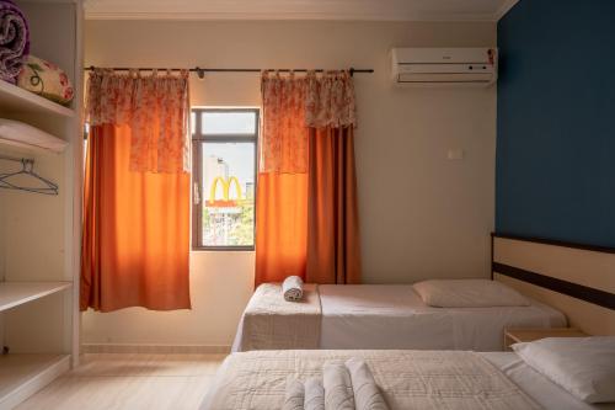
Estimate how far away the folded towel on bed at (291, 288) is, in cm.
242.2
